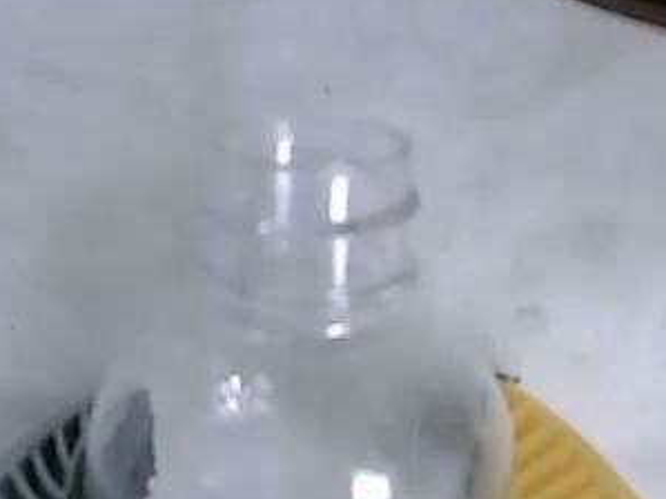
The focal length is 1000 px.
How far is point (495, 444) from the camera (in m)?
0.14
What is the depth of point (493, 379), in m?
0.12
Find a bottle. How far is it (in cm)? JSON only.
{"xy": [297, 446], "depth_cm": 12.7}
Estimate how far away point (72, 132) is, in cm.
11.6
